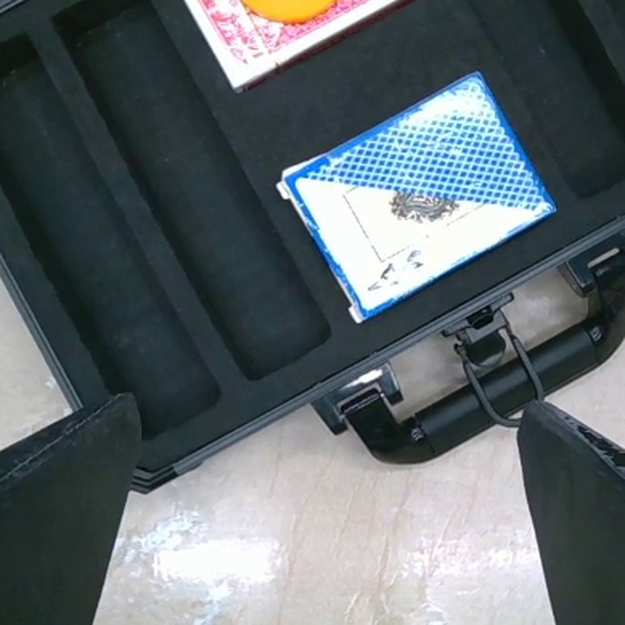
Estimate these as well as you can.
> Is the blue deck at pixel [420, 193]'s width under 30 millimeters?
No
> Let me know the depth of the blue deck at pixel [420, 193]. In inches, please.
10.9 inches
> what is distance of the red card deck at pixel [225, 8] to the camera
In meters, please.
0.281 meters
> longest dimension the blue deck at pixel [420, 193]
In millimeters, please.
91 millimeters
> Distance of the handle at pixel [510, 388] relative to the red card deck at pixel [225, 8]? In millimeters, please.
204 millimeters
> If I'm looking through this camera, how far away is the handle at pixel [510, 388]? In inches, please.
12.5 inches
